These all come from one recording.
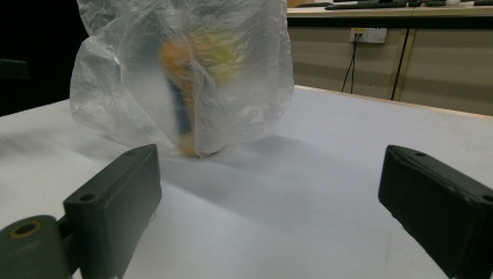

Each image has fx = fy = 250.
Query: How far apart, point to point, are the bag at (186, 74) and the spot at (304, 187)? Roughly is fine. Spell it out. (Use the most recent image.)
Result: seven inches
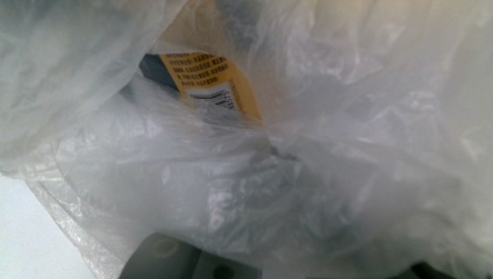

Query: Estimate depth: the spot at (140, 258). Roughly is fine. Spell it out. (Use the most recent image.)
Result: two inches
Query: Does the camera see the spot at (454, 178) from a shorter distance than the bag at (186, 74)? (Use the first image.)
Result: yes
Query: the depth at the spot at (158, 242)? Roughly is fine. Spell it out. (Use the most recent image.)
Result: two inches
